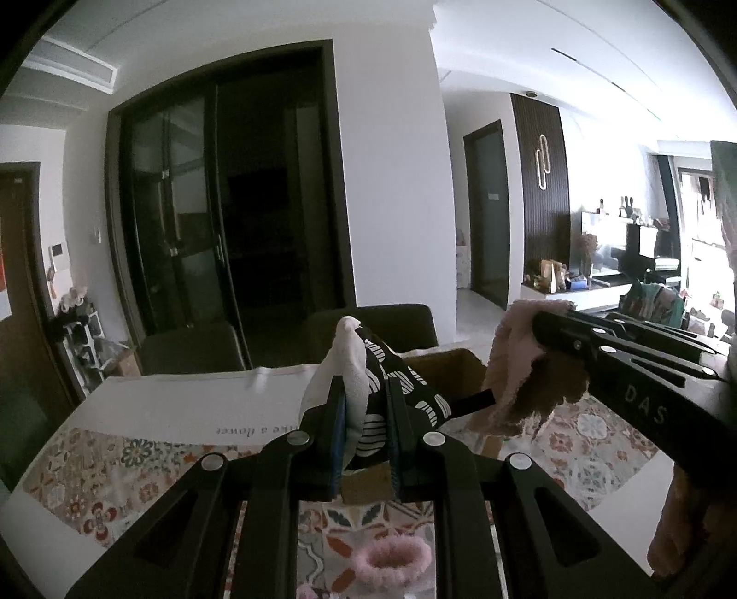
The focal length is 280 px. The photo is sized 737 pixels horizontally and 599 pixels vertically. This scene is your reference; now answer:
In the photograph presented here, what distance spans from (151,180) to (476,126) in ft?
10.973

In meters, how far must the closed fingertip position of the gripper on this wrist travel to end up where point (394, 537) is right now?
0.245

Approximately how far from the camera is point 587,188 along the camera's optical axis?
2.198 m

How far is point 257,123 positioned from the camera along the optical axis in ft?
4.280

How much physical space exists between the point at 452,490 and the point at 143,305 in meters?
2.102

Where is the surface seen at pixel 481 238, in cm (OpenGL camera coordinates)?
(149.2, 96.1, -335.3)

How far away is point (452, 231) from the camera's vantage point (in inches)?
59.13

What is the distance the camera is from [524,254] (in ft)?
7.871

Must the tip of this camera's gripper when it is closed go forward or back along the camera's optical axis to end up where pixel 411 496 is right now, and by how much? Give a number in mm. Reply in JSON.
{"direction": "back", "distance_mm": 66}

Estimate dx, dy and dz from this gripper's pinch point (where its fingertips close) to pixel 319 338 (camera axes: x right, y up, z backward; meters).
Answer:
(-0.126, -0.035, -0.644)

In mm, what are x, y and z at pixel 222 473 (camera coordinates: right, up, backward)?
(-38, -43, -60)

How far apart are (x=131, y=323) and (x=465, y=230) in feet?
12.531

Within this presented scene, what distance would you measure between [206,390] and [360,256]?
3.490 feet

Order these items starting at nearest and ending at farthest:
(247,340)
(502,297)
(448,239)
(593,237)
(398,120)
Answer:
(398,120)
(448,239)
(247,340)
(593,237)
(502,297)

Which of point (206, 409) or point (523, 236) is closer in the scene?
point (206, 409)

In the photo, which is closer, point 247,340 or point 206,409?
point 206,409

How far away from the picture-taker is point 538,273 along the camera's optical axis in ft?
7.840

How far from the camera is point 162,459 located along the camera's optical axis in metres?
0.394

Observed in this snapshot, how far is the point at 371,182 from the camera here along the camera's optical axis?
1361 mm

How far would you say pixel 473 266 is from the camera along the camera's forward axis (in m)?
3.633

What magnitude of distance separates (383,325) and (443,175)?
1.070 meters

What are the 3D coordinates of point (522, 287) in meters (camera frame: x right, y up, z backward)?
(1.517, 0.253, -2.430)

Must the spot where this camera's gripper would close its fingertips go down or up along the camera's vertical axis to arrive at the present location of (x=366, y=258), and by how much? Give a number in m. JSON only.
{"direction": "up", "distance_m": 0.329}

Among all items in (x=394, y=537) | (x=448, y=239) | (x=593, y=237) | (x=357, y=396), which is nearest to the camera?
(x=357, y=396)

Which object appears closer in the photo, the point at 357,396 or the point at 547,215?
the point at 357,396

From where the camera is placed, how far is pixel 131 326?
1.432 meters

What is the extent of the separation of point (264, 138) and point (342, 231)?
762 millimetres
